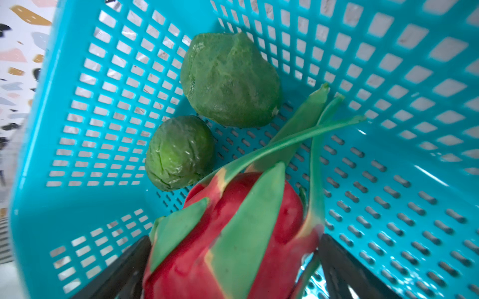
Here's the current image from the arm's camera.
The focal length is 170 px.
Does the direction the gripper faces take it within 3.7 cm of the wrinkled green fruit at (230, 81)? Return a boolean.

False

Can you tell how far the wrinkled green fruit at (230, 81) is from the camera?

10.6 cm.

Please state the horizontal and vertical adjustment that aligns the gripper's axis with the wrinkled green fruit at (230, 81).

0.2 cm left; 7.5 cm up.

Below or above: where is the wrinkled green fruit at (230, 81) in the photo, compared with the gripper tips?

Above.

